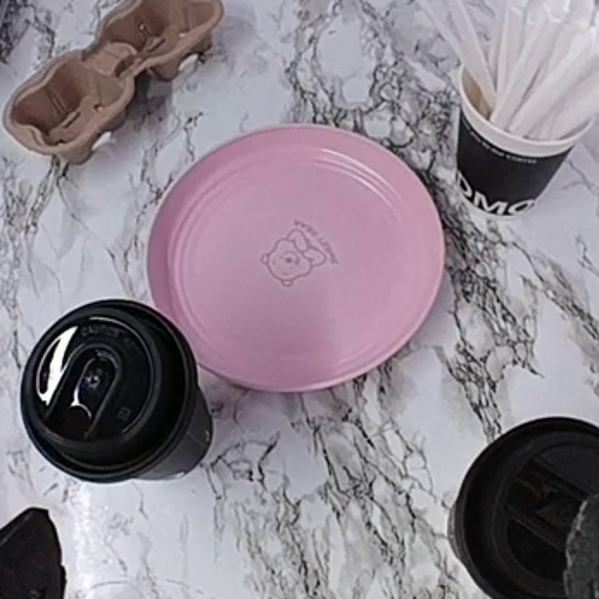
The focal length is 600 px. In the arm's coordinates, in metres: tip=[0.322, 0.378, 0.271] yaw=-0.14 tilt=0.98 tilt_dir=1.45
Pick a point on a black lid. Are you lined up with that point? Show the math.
Black lid: pixel (525, 489)
Going straight down, the gripper lands at: (328, 557)
Error right in the picture ≈ 0.082 m
Error up in the picture ≈ 0.022 m
Picture right, in the arm's axes = (cos(yaw), sin(yaw)) = (cos(-0.14), sin(-0.14)) = (0.990, -0.140)
Picture up, in the arm's axes = (-sin(yaw), cos(yaw)) = (0.140, 0.990)
Move = error right · picture right + error up · picture up = 0.082 · (0.990, -0.140) + 0.022 · (0.140, 0.990) = (0.084, 0.010) m
Goal = tip + move = (0.322, 0.378) + (0.084, 0.010) = (0.406, 0.388) m
Length of the move = √(0.084² + 0.010²) = 0.085 m
Lined up (within 0.02 m)? 0.085 ≥ 0.02, so no
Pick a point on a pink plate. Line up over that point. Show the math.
Pink plate: pixel (296, 244)
Going straight down, the gripper lands at: (328, 557)
Error right in the picture ≈ -0.019 m
Error up in the picture ≈ 0.206 m
Picture right, in the arm's axes = (cos(yaw), sin(yaw)) = (cos(-0.14), sin(-0.14)) = (0.990, -0.140)
Picture up, in the arm's axes = (-sin(yaw), cos(yaw)) = (0.140, 0.990)
Move = error right · picture right + error up · picture up = -0.019 · (0.990, -0.140) + 0.206 · (0.140, 0.990) = (0.010, 0.207) m
Goal = tip + move = (0.322, 0.378) + (0.010, 0.207) = (0.332, 0.585) m
Length of the move = √(0.010² + 0.207²) = 0.207 m
Lined up already (within 0.02 m)? 0.207 ≥ 0.02, so no
